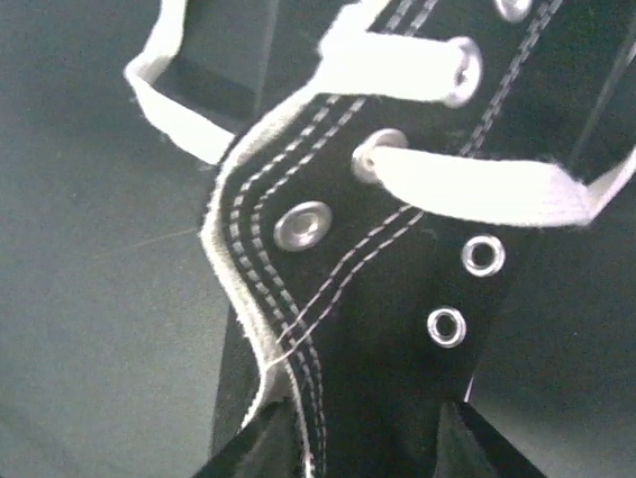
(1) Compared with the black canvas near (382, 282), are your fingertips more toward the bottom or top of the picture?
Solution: bottom
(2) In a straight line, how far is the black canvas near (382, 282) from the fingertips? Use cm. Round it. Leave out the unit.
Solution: 3
